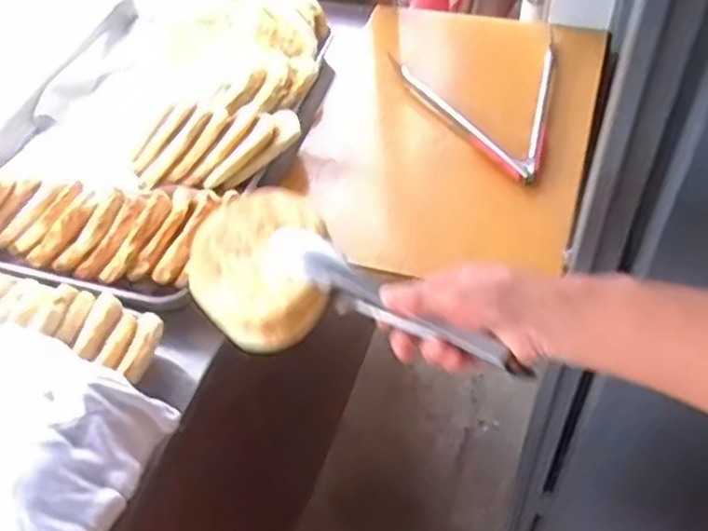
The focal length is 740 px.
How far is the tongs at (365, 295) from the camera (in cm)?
60.8
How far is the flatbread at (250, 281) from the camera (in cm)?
65.5
